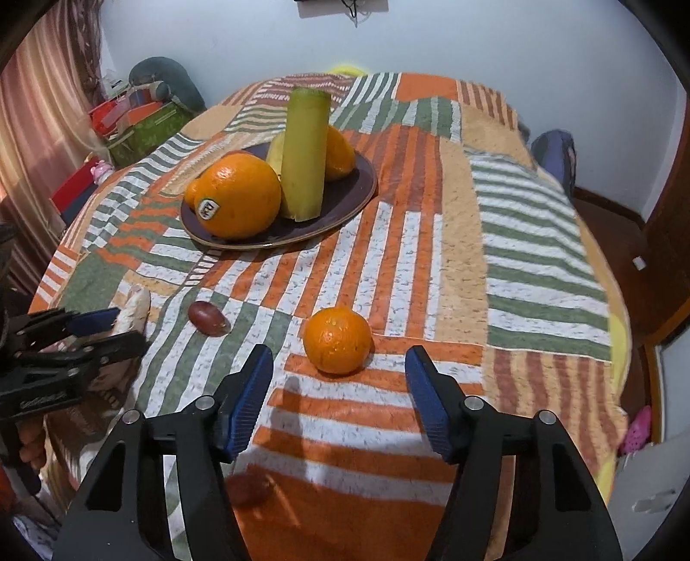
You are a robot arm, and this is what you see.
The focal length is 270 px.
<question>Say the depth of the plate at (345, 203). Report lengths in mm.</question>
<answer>214 mm.</answer>
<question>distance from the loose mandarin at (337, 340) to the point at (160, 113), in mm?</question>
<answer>1705 mm.</answer>
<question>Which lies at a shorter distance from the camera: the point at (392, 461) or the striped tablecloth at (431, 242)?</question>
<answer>The point at (392, 461).</answer>
